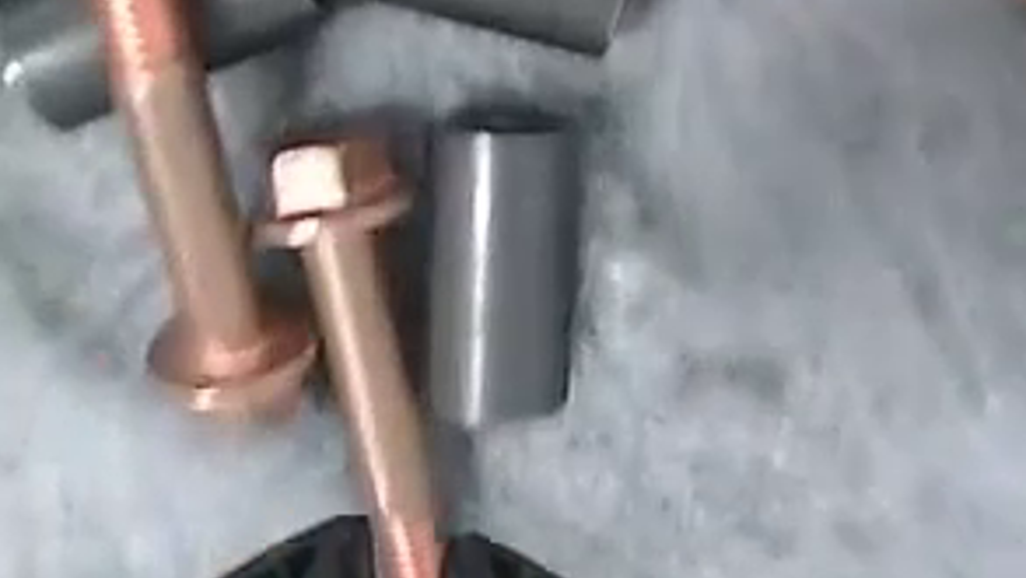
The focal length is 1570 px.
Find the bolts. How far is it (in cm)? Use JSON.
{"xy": [124, 75], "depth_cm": 17.1}
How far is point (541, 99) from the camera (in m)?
0.19
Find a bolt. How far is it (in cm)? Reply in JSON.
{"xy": [362, 338], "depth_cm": 18.9}
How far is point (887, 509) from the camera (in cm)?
20.7
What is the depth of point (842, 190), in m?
0.20
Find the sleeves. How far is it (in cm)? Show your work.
Location: (498, 267)
Opposite edges: (428, 267), (579, 267)
Apparent span = 579 - 428 = 151 px
Physical span: about 1.8 cm
Depth = focal length * physical span / apparent span = 1570 * 1.8 / 151 = 18.7 cm
